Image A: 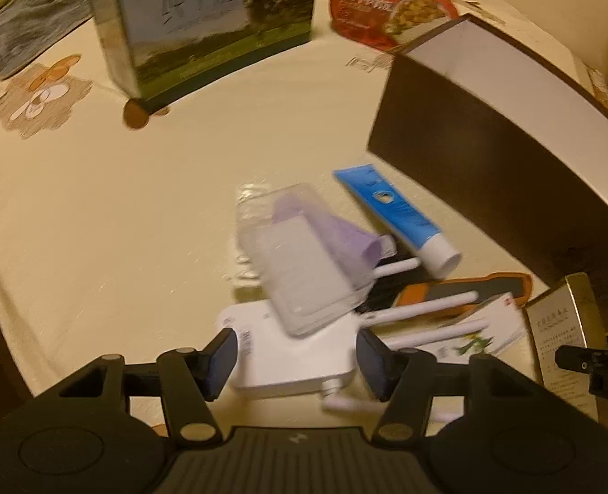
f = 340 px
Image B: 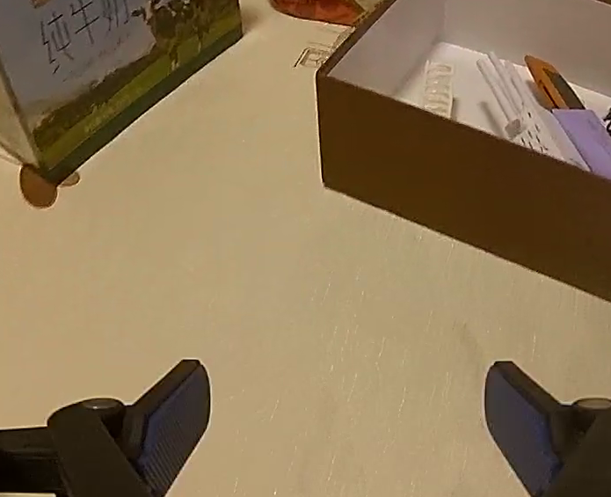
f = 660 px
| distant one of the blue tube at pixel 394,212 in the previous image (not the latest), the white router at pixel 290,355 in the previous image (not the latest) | The blue tube |
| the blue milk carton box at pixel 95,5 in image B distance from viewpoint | 0.510 m |
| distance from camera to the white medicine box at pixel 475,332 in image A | 0.212 m |
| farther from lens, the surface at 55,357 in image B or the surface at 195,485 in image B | The surface at 55,357 in image B |
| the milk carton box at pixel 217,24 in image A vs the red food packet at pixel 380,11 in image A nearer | The milk carton box |
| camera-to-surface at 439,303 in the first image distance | 0.219 m |
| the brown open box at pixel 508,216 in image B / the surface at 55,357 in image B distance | 0.351 m |
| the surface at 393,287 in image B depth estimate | 0.486 m |
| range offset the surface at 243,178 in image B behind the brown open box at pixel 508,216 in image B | 0.109 m |
